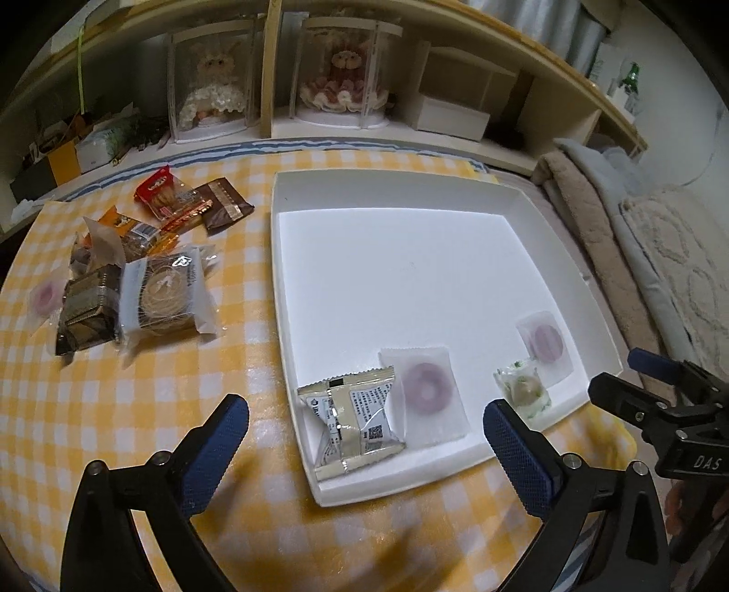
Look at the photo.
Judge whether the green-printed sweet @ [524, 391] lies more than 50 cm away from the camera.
No.

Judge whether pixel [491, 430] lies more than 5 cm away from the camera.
Yes.

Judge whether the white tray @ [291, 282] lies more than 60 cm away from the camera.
No.

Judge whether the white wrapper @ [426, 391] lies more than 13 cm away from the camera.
Yes.

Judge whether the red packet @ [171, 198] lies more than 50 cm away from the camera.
No.

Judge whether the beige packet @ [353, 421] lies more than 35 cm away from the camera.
No.

